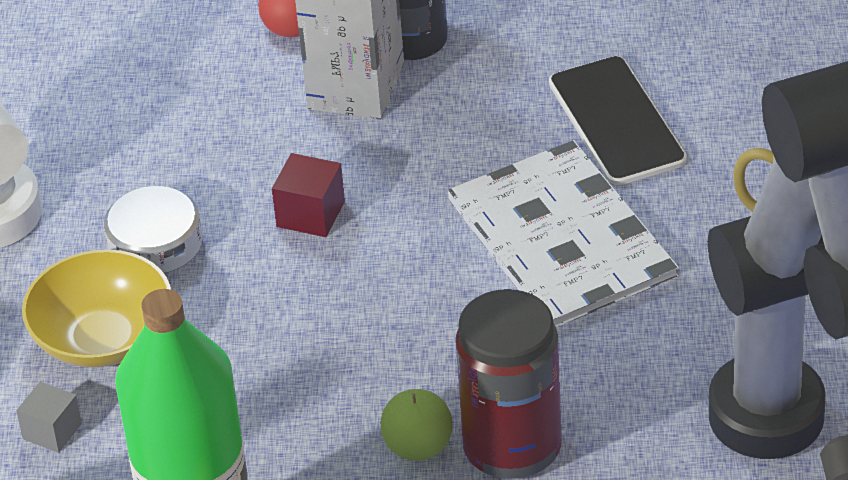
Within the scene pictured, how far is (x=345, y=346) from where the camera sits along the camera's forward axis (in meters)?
2.624

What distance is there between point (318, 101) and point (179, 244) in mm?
232

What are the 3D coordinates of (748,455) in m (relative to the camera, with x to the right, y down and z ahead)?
(0.266, 0.177, 2.505)

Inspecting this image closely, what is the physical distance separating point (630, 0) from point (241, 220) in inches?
18.03

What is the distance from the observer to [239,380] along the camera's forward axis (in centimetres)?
260.3

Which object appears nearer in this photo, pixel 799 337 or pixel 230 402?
pixel 230 402

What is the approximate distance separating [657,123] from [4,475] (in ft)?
2.247

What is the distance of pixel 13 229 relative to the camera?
2.722 meters

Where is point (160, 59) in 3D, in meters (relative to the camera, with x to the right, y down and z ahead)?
(-0.250, -0.171, 2.904)

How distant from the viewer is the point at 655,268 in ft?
8.706

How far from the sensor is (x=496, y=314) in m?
2.434

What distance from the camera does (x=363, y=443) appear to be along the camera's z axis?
254.4 cm

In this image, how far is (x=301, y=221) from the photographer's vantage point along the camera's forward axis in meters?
2.716

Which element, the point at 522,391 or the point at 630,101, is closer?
the point at 522,391

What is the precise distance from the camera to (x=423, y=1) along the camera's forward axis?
2831 mm

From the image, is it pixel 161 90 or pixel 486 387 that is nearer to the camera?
pixel 486 387

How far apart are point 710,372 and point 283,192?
0.414 metres
